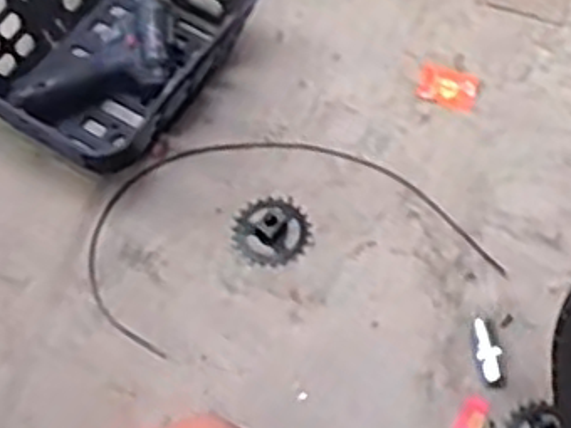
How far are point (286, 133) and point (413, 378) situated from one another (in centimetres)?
33.8

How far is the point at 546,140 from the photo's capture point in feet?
3.72

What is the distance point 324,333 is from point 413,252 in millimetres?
138

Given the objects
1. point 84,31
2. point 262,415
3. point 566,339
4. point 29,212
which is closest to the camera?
point 566,339

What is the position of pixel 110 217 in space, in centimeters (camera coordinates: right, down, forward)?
(-19.7, 0.4, 107.5)

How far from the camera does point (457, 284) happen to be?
104.0 centimetres

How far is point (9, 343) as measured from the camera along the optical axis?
3.280 ft

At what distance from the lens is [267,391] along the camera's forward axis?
0.98 m

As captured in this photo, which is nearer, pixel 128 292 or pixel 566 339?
pixel 566 339

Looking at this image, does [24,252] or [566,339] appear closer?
[566,339]

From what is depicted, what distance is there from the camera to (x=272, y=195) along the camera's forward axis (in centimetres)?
108.9

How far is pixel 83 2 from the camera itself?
1.20 metres

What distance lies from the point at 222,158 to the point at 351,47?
22.8 cm

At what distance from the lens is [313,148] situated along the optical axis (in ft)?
3.70

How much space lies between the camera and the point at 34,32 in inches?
45.64

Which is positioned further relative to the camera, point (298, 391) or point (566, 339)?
point (298, 391)

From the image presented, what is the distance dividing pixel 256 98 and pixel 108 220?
23.5cm

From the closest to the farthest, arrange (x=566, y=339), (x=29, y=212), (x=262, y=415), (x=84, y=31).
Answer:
(x=566, y=339) < (x=262, y=415) < (x=29, y=212) < (x=84, y=31)

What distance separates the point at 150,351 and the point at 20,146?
0.979 ft

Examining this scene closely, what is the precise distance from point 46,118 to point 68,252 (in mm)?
168

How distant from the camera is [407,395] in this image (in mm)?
981

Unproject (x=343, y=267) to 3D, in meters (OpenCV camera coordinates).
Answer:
(0.065, 0.060, 1.050)

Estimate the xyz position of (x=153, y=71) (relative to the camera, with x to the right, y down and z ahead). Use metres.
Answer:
(-0.155, -0.168, 1.121)
